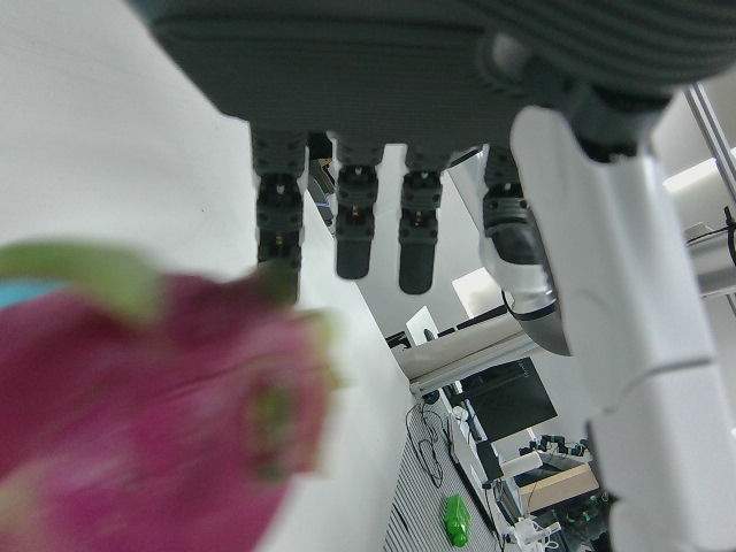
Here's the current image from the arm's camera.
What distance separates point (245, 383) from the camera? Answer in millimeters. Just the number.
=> 140
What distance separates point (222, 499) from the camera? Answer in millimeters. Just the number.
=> 131
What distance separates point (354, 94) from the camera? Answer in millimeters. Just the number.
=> 91
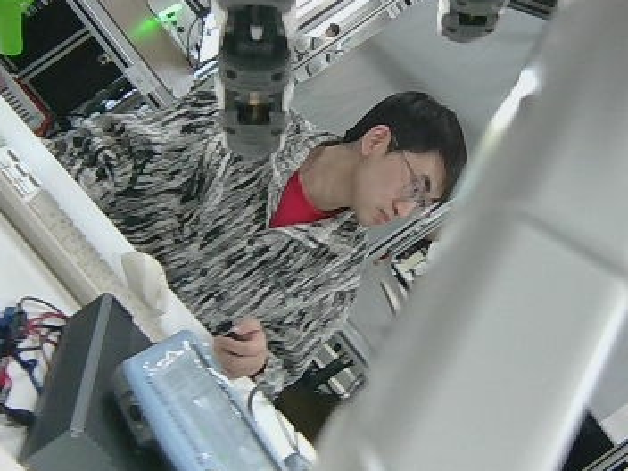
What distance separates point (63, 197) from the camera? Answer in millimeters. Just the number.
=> 1060
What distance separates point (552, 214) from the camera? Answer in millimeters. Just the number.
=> 62
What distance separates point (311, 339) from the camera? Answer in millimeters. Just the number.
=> 1480
